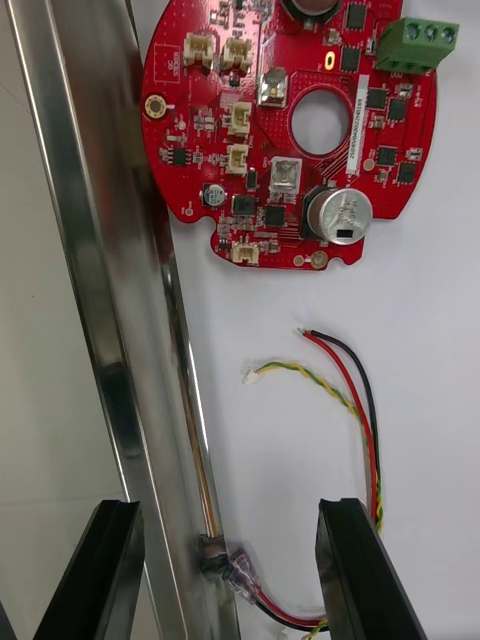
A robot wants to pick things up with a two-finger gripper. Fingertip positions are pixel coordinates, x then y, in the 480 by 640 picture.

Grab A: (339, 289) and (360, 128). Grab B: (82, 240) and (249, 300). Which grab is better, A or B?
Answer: A

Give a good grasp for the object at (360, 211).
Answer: [[317, 271], [343, 148]]

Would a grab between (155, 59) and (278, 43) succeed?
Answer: Yes

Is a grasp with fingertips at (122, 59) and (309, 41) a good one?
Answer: Yes

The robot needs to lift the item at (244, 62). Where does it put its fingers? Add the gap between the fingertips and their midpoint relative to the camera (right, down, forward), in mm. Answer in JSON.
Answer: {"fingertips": [[129, 58], [302, 43]], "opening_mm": 48, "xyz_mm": [-4, -75, 108]}

